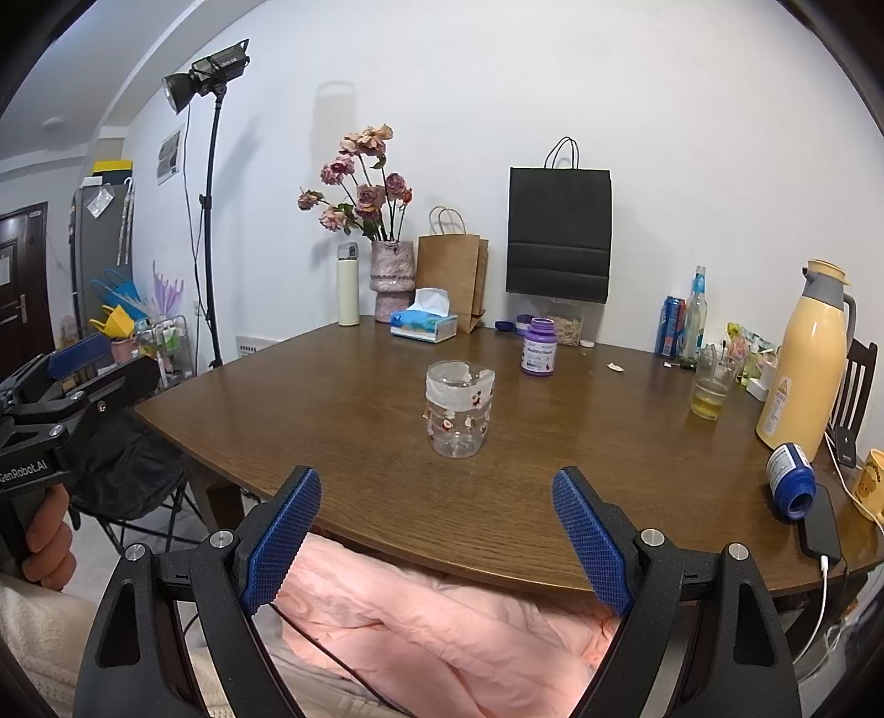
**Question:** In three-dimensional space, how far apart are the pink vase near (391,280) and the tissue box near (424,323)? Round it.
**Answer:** about 23 centimetres

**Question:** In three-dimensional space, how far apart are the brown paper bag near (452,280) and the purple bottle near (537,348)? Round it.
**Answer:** about 38 centimetres

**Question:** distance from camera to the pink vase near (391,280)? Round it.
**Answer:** about 91 centimetres

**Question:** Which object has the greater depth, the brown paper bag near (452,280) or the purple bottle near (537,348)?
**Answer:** the brown paper bag

